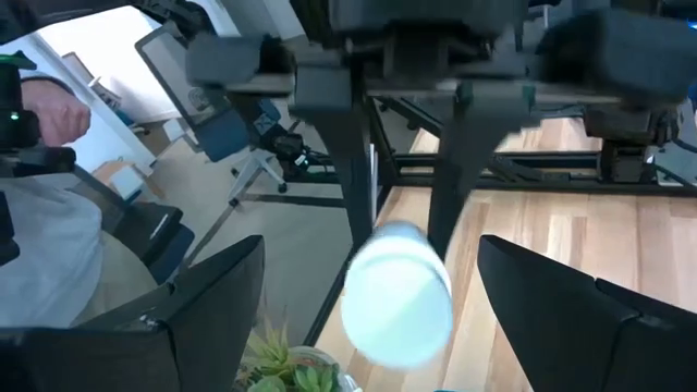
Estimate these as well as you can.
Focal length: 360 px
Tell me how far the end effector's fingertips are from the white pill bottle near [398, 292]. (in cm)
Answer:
1.5 centimeters.
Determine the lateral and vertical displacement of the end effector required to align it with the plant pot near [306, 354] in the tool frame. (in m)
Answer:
Left 0.052 meters and down 0.225 meters.
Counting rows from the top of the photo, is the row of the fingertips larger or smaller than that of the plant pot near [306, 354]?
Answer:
Smaller.
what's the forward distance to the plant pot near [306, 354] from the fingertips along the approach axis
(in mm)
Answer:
184 millimeters.
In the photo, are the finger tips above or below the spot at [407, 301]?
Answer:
Above.
